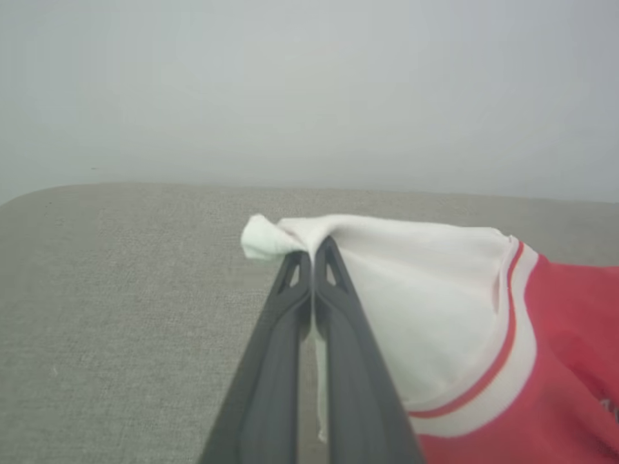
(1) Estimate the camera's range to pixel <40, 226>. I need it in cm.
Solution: 34.2 centimeters.
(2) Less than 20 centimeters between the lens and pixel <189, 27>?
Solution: No.
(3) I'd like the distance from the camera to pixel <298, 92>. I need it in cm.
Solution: 50.8 centimeters.
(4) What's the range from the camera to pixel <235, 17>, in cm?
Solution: 44.3 centimeters.
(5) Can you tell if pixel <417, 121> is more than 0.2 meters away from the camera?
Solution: Yes.
